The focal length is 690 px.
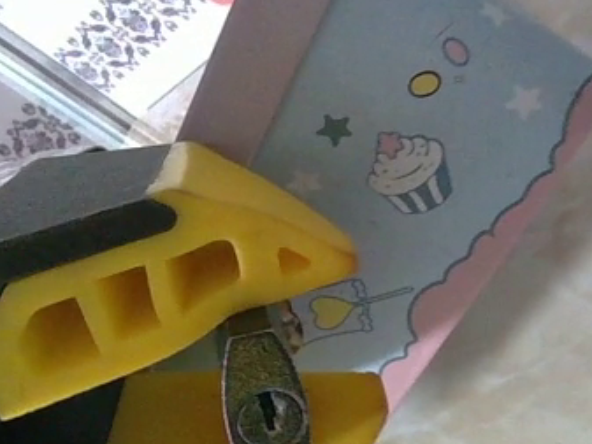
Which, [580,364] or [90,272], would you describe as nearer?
[90,272]

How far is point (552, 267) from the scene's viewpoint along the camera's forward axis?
21.7 centimetres

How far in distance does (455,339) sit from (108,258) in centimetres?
15.9

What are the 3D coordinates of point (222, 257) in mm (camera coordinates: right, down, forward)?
(-12, 6, 114)

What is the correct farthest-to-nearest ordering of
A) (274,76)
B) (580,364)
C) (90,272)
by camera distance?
(580,364), (274,76), (90,272)

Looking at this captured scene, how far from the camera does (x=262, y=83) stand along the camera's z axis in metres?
0.145

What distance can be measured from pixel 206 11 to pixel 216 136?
1.867ft

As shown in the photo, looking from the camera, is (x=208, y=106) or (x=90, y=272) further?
(x=208, y=106)

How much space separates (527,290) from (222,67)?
131 millimetres

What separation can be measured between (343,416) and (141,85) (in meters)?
0.717

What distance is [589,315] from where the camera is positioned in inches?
7.71

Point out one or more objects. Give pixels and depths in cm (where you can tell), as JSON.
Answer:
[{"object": "box", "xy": [418, 134]}, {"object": "padlock", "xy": [264, 415], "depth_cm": 11.3}]

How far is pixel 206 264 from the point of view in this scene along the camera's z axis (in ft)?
0.373

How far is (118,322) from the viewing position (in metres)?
0.108

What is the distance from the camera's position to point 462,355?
0.747 ft

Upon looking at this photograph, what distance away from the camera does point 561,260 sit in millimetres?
216

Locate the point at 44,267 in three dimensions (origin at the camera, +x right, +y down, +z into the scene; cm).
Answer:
(-3.6, 0.7, 10.2)

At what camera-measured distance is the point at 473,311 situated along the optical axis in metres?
0.235
